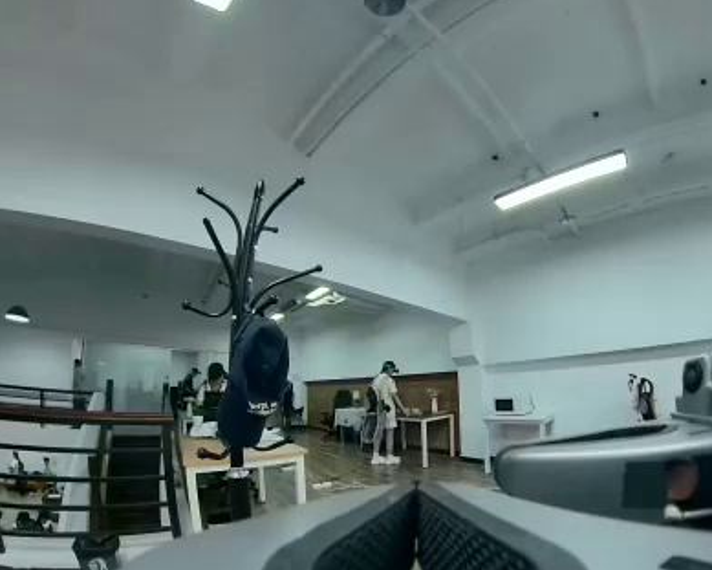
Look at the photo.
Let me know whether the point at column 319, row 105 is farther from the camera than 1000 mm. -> Yep
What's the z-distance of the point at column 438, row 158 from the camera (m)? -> It's about 2.789 m away.
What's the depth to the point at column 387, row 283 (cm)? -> It's roughly 298.7 cm from the lens.
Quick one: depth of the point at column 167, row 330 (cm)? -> The depth is 523.5 cm.
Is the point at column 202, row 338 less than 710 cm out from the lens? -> Yep
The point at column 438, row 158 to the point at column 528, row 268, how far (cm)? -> Somewhere around 191.5 cm.
